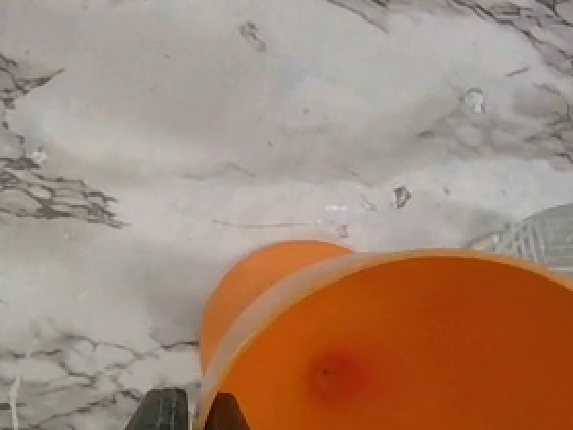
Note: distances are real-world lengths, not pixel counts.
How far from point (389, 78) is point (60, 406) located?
0.170m

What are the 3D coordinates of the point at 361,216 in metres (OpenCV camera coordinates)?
(0.027, 0.001, 0.301)

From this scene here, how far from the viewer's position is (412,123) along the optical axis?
30.7 centimetres

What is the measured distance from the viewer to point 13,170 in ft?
0.923

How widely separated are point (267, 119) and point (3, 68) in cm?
9.5

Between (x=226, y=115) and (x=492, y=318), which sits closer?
(x=492, y=318)

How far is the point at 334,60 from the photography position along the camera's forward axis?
0.304 m

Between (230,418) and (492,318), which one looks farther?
(492,318)

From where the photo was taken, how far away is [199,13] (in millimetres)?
297

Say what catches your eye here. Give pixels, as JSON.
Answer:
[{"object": "orange wine glass", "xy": [467, 406]}]

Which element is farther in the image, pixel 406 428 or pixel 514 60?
pixel 514 60

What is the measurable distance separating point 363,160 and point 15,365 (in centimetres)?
14.7

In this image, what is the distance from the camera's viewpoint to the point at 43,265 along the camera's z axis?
0.920ft

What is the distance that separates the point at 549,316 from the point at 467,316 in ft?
0.061

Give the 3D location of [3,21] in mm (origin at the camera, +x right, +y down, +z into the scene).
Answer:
(-100, -68, 285)

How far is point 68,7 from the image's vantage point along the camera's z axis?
0.949 ft

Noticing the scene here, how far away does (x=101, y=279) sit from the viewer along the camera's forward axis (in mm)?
283

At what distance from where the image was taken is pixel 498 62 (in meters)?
0.315
